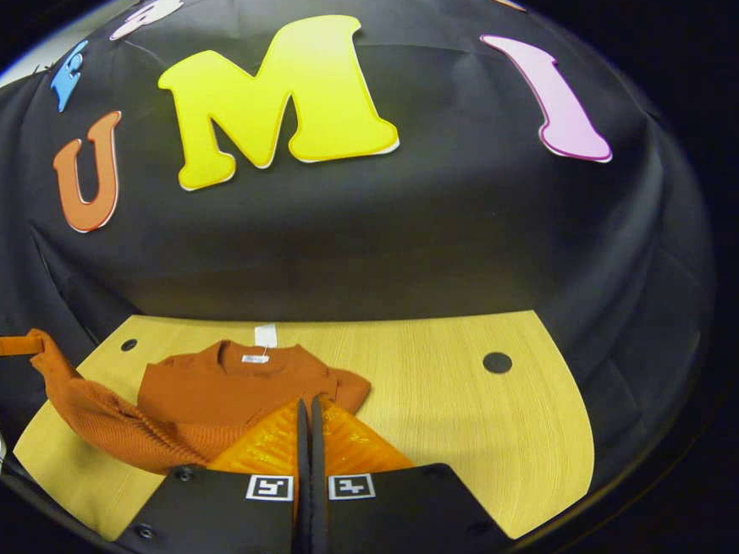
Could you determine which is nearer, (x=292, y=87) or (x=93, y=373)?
(x=292, y=87)

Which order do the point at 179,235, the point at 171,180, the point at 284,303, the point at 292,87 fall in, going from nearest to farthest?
the point at 292,87
the point at 171,180
the point at 179,235
the point at 284,303

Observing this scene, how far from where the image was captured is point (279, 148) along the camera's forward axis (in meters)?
0.32

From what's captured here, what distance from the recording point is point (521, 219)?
385mm

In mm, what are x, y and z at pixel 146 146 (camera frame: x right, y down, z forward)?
(-378, -280, 305)

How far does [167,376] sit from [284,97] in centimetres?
56.7

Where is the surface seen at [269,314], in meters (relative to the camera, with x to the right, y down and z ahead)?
(-0.205, 0.088, 0.529)

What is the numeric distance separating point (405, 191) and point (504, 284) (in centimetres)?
27.7

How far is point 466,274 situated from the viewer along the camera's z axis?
456mm

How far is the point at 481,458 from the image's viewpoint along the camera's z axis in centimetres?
26.1

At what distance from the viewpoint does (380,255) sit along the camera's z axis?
42.8 cm

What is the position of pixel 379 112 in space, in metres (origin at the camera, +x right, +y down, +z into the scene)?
(0.028, -0.247, 0.299)

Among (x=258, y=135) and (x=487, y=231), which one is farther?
(x=487, y=231)

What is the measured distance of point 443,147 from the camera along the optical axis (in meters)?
0.33

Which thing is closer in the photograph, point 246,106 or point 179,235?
point 246,106

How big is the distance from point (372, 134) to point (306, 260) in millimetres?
246

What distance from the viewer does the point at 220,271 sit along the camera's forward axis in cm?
44.9

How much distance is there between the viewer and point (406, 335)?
504mm

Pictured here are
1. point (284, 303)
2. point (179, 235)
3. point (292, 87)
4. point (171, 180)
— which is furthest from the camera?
point (284, 303)

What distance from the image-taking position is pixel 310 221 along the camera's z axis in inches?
15.16

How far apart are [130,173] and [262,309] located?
429 millimetres

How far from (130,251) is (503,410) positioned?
78.3 centimetres

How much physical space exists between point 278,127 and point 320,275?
0.28 meters
